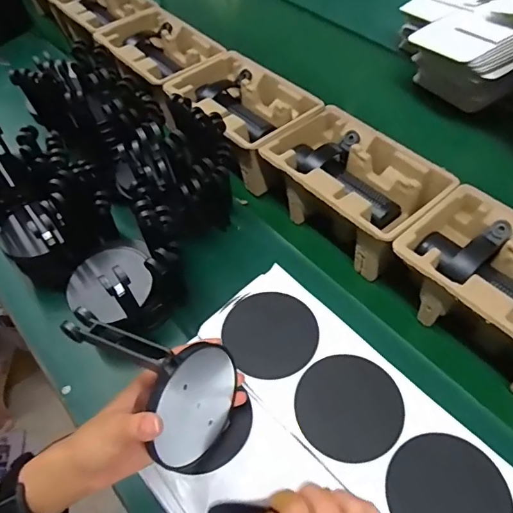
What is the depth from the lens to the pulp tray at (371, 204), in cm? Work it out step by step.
Edge pixels: (259, 148), (393, 256)
Real size across the line of sight: about 23.7 cm
Size in the image = sqrt((393 - 259)^2 + (256 - 148)^2) = 172 px
Focal length: about 460 px
Depth = focal length * real size / size in the image = 460 * 23.7 / 172 = 63.4 cm
